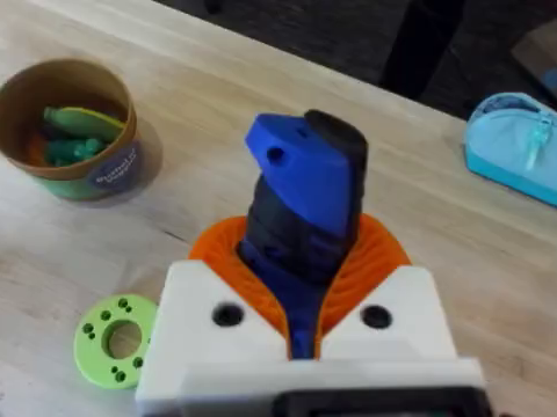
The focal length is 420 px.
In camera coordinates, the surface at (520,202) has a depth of 539 mm.
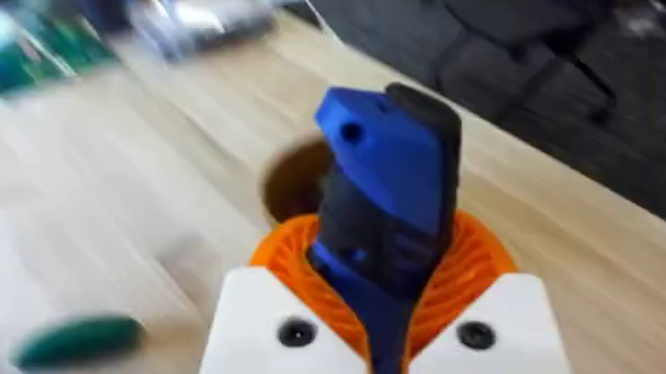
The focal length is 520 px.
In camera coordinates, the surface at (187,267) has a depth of 494 mm.
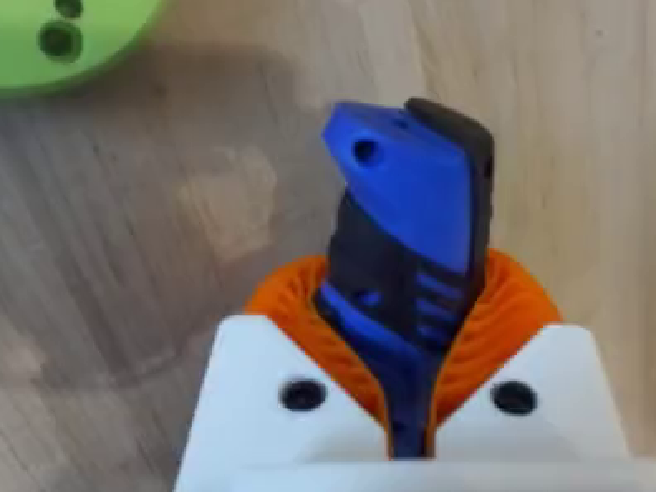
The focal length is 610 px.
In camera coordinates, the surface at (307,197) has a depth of 212 mm.
